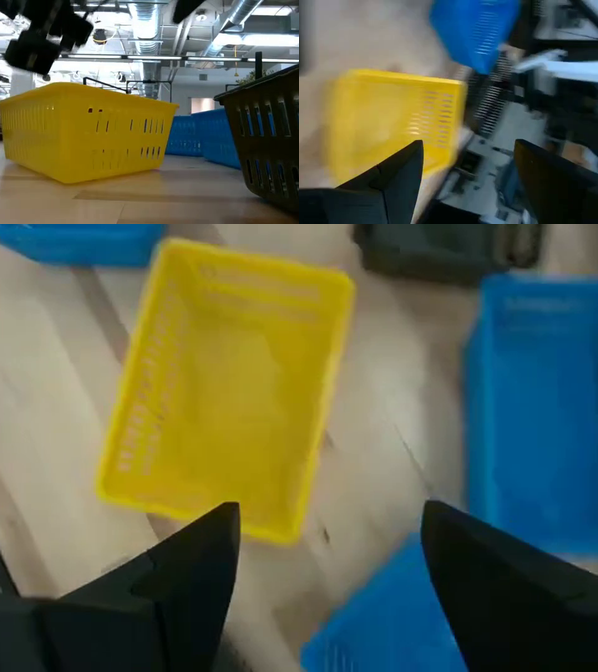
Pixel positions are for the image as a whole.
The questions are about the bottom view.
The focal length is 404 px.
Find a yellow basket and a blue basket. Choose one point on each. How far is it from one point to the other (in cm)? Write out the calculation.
Yellow basket: at (226, 404), depth ≈ 27.7 cm
Blue basket: at (576, 410), depth ≈ 27.3 cm
Difference across the image ≈ 24.0 cm
Depth difference = 27.7 − 27.3 = 0.4 cm
Total distance = √(difference across the image² + depth difference²) = √(24.0² + 0.4²) = 24.0 cm
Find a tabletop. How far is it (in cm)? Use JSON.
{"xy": [30, 387], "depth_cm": 28.2}
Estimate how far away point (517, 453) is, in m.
0.272
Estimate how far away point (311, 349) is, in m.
0.280
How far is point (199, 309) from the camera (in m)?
0.285
